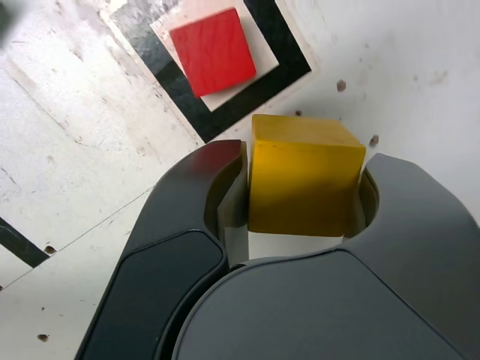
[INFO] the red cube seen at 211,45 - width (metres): 0.041
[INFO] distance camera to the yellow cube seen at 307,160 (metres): 0.097
